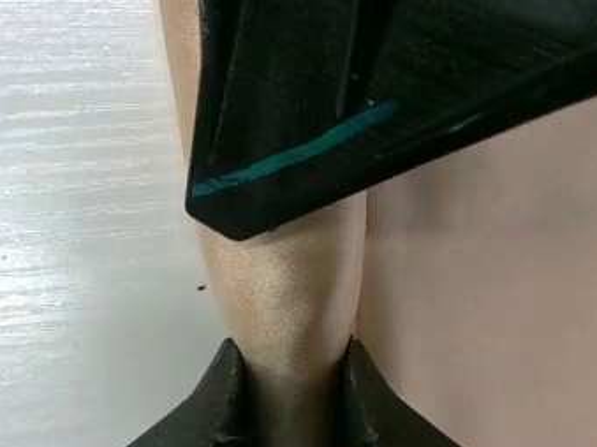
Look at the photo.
Input: depth of the point at (187, 373)
Answer in millimetres.
Output: 150mm.
Input: depth of the point at (265, 78)
Answer in millimetres.
Output: 100mm.
Input: depth of the point at (192, 51)
Answer in millimetres.
Output: 138mm.
Input: depth of the point at (574, 152)
Answer in millimetres.
Output: 161mm.
Input: depth of the point at (589, 280)
Answer in millimetres.
Output: 165mm.
Input: depth of the point at (217, 178)
Answer in millimetres.
Output: 112mm.
